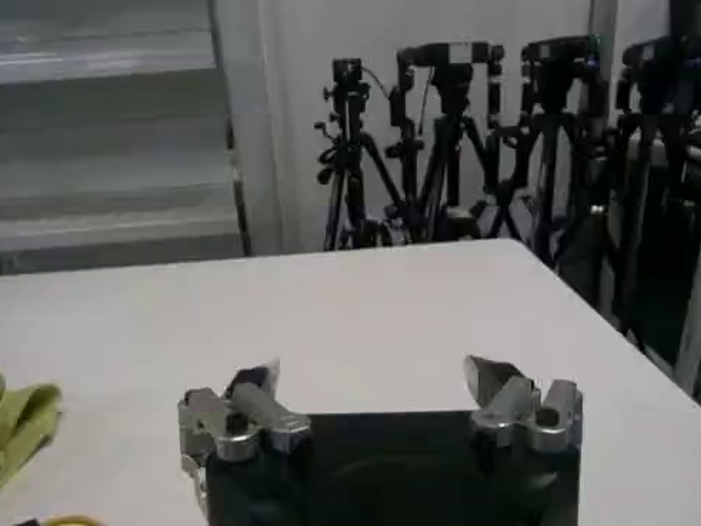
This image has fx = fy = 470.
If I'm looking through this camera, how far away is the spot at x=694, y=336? Roughly 1.21 m from the viewpoint.
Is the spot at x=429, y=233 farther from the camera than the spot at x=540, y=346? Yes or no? yes
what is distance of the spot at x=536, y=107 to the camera Around 1.36 m.
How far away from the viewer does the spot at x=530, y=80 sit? About 1.32 m from the camera.
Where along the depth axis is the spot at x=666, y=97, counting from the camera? I'd say 1.19 m.
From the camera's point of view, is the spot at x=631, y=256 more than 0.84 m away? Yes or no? yes
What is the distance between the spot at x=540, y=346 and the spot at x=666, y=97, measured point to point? Looks like 1.13 m.
